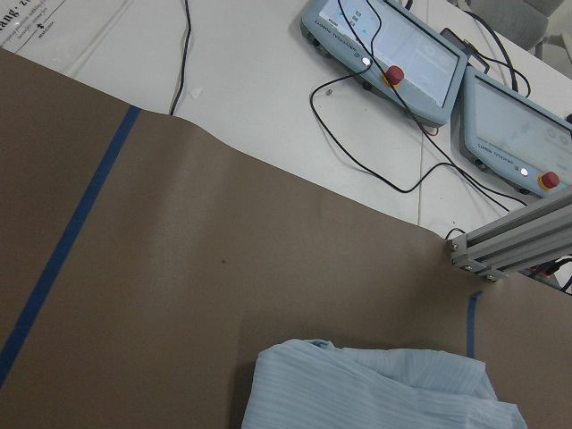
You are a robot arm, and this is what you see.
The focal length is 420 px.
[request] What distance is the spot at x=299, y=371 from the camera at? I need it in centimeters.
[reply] Roughly 32.0 centimeters from the viewpoint.
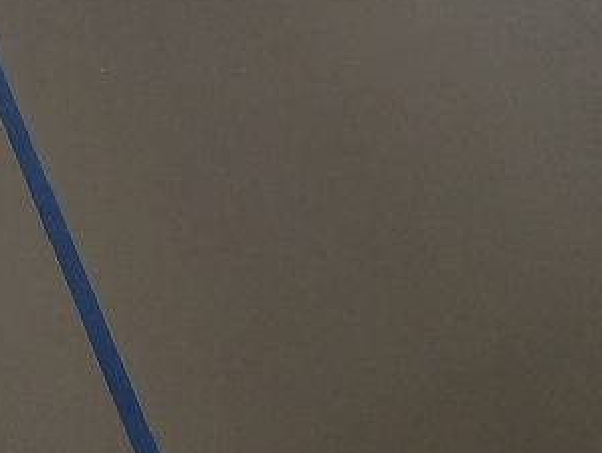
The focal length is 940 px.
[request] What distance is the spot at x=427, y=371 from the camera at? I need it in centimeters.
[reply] Roughly 42.2 centimeters from the viewpoint.
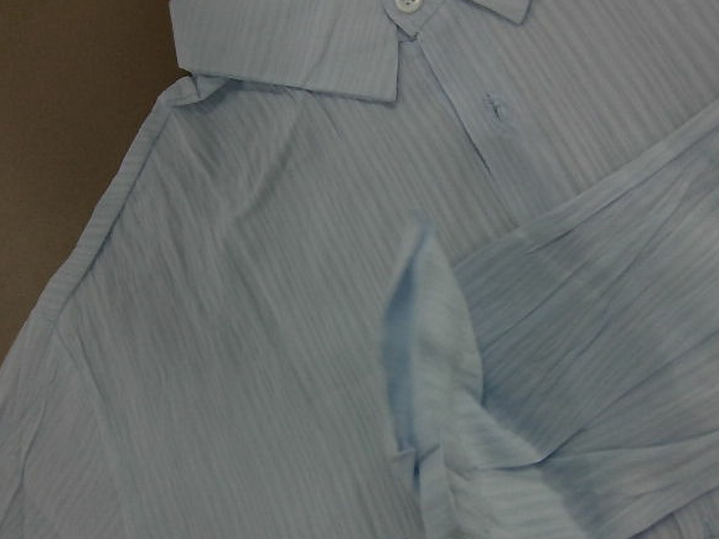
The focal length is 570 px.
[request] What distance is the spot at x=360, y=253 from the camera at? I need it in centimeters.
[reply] Roughly 26.0 centimeters from the viewpoint.
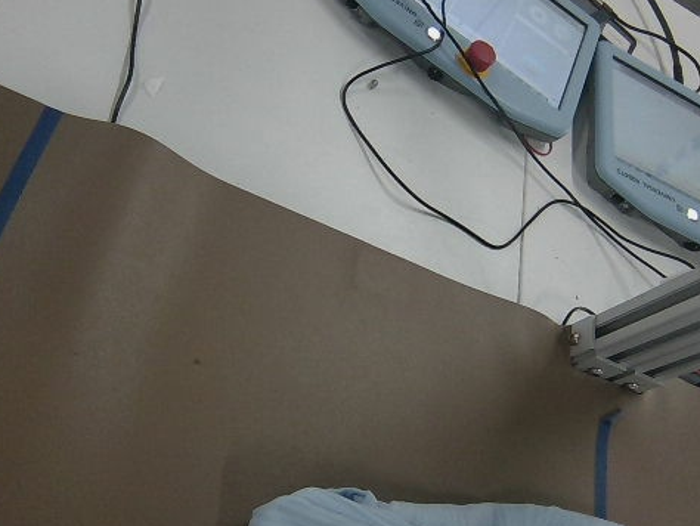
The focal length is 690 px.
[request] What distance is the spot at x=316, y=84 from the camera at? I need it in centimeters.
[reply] Roughly 63.5 centimeters from the viewpoint.
